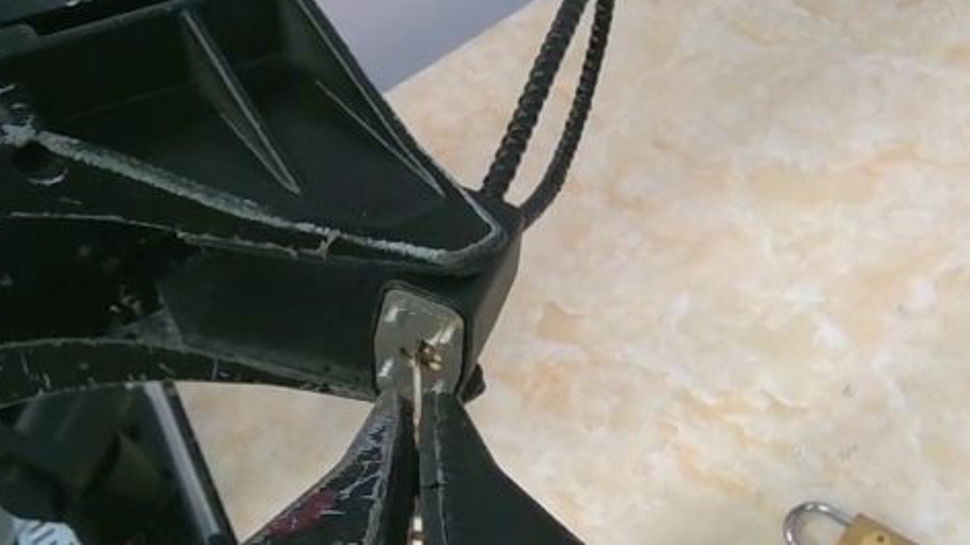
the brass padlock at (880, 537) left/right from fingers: 8.3 inches to the right
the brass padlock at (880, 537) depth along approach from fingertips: 3.9 inches
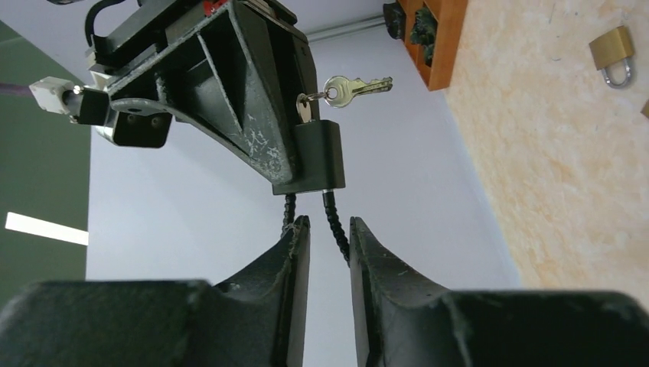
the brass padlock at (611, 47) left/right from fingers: 11.1 inches to the right
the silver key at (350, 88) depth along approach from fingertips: 1.9 inches
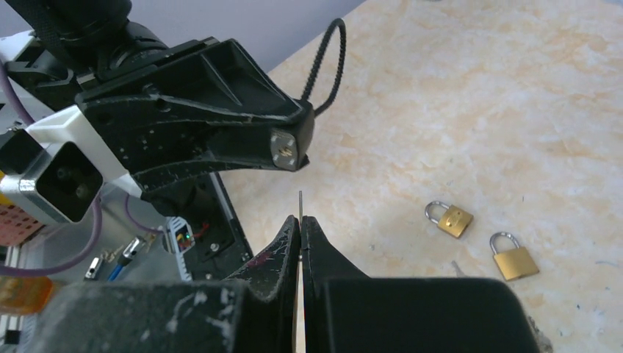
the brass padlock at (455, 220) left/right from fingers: 7.6 inches to the right
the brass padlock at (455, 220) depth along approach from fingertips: 5.8 inches
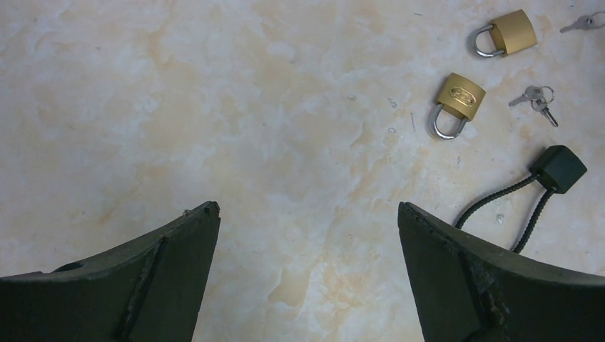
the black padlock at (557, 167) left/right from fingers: 8.7 inches to the right
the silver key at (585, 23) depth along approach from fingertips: 8.8 inches
